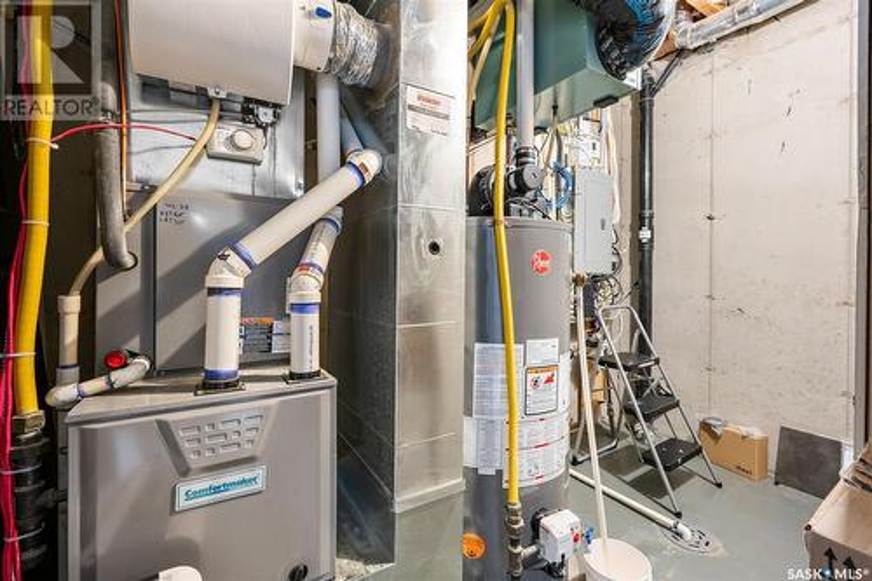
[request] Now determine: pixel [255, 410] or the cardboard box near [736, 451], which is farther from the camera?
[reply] The cardboard box near [736, 451].
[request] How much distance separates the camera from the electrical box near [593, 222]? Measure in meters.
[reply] 2.61 m.
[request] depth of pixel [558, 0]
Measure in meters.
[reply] 1.43 m.
